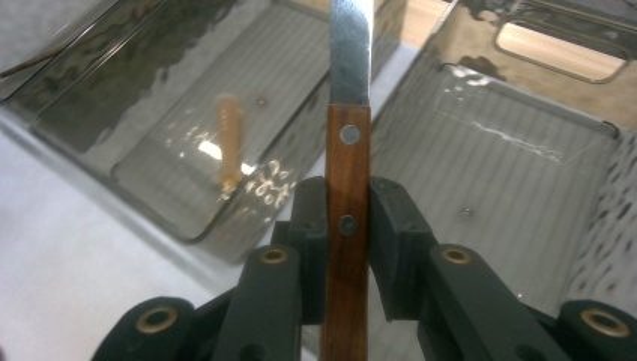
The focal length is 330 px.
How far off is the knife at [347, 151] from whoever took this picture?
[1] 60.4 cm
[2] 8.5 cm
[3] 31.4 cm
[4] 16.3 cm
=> 2
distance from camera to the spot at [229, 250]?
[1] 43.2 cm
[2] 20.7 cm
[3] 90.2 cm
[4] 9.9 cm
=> 2
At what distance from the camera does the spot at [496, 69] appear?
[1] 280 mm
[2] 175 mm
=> 1
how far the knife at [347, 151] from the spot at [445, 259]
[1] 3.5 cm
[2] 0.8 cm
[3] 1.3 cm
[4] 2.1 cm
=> 1
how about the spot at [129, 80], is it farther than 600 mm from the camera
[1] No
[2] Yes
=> 1
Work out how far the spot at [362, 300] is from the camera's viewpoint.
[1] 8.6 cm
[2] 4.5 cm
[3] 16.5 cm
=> 1
